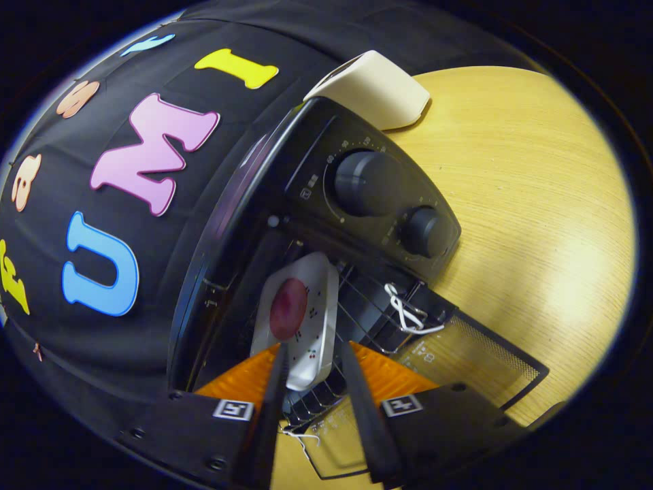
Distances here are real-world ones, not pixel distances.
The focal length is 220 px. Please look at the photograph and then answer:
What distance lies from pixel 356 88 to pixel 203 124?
478 mm

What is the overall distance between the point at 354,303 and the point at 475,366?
14.6 centimetres

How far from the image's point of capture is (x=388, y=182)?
0.105m

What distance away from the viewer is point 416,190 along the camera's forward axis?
0.428 ft

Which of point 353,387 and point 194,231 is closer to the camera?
point 353,387

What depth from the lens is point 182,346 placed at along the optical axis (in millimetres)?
101

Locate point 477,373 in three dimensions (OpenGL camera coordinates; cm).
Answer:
(13.0, -12.0, -12.2)

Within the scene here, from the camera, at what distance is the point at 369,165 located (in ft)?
0.319

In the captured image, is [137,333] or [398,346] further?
[137,333]

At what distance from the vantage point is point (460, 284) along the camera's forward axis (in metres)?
0.181

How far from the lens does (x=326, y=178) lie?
101 millimetres

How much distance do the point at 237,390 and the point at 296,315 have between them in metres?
0.143

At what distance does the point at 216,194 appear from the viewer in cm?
55.8

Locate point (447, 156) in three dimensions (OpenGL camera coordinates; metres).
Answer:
(0.165, 0.139, -0.249)

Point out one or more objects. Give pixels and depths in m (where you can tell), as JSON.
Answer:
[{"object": "black toaster oven", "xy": [315, 156], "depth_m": 0.094}, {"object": "wooden table", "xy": [527, 204]}, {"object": "white wire clip", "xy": [407, 314]}, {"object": "small white plate", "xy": [313, 285], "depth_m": 0.214}, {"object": "wire rack", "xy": [369, 306]}]

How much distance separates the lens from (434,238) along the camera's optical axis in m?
0.135

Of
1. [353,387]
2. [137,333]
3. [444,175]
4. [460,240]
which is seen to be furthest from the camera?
[137,333]

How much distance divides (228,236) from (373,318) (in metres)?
0.159
